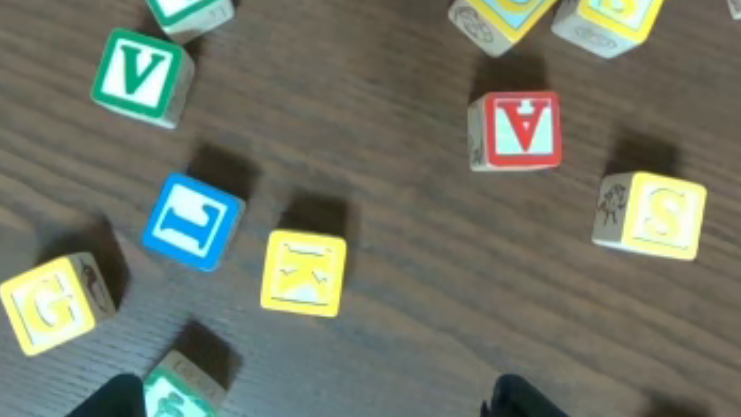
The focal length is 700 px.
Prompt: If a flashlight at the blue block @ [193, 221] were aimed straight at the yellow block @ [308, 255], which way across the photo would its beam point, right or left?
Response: Right

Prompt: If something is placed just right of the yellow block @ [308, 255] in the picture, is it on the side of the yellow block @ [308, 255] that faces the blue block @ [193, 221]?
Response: No

